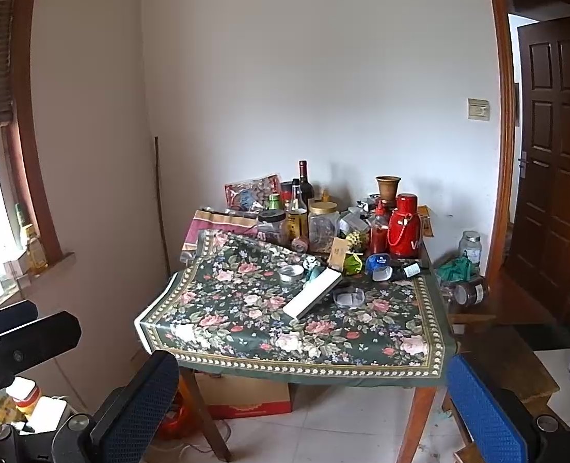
how far apart the long white box located at (x=313, y=291) and the dark floral cloth located at (x=268, y=332)
5.7in
Please compute the straight-line distance between the small tin located at (x=292, y=274) and the cardboard box located at (x=247, y=397).
24.1in
whats closer to the camera the cardboard box located at (x=247, y=397) or the blue cup located at (x=378, y=262)
the blue cup
Quick check: how far is the blue cup located at (x=378, y=262) from the red thermos located at (x=405, y=227)?
6.3in
Hey, which is nearer the camera, the dark floral cloth located at (x=268, y=332) or the small tin located at (x=292, y=274)?
the dark floral cloth
depth of the red thermos located at (x=405, y=227) relative to the long white box located at (x=313, y=291), how much more
6.0in
Estimate how far the spot at pixel (x=488, y=30) lies from the spot at pixel (x=538, y=119) in the physical scene.
42.5in
Distance of the spot at pixel (x=322, y=229) relative to the spot at pixel (x=531, y=52)?
76.2in
